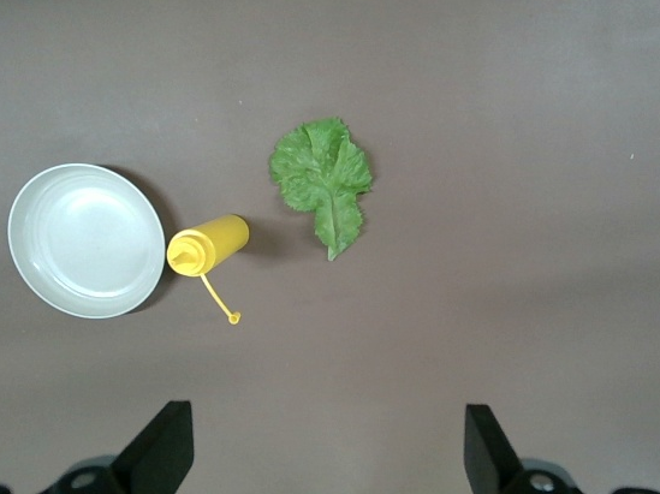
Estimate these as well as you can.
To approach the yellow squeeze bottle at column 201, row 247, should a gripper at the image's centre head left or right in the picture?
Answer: Left.
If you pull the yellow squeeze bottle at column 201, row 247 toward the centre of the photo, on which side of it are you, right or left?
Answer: Right.
